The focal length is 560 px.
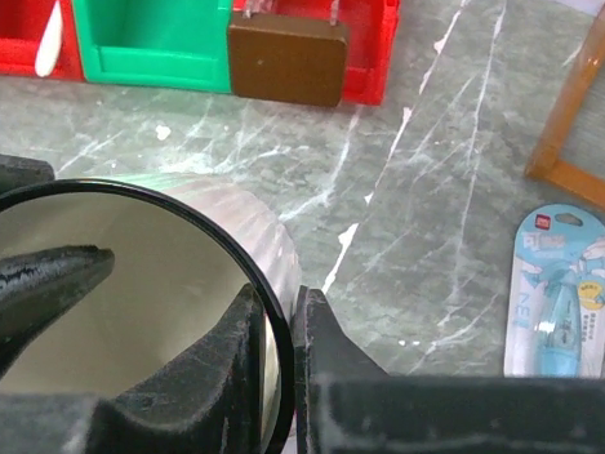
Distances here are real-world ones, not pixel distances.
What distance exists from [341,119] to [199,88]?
12.0 cm

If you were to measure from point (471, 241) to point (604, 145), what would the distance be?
0.144 m

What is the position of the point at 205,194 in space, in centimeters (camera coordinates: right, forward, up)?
(-2.4, 14.2, 0.8)

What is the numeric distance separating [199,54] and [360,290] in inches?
8.80

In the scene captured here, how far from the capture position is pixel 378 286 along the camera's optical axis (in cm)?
43.3

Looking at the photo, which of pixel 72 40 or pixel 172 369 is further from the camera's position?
pixel 72 40

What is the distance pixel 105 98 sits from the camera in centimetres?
48.1

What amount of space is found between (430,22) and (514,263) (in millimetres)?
227

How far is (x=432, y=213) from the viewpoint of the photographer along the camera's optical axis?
0.449m

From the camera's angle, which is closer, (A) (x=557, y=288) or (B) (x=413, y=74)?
(A) (x=557, y=288)

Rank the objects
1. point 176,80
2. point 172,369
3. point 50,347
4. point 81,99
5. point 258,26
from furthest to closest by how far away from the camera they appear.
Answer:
point 81,99 > point 176,80 > point 258,26 > point 50,347 > point 172,369

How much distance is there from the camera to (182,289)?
167mm

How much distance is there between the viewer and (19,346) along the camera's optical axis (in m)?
0.131

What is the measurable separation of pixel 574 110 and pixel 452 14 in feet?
0.476

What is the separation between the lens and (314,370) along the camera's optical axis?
8.6 cm

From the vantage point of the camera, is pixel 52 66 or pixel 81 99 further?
pixel 81 99

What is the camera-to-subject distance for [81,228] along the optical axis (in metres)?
0.143

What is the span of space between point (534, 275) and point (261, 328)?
0.359m

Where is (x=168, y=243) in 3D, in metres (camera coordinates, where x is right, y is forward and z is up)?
(-0.038, 0.158, -0.005)

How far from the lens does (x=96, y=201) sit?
0.135 metres

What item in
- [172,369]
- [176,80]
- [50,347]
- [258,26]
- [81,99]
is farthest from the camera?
[81,99]

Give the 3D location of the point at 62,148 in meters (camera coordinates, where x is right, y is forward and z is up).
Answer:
(-0.200, 0.468, 0.065)

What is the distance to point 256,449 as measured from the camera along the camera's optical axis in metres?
0.121
